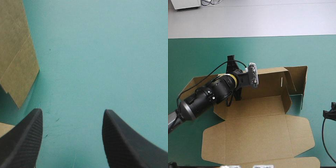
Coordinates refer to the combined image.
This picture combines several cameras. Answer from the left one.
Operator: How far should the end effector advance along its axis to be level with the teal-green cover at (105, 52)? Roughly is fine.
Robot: The teal-green cover at (105, 52): 28 centimeters.
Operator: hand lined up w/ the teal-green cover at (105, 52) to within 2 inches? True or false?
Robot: false
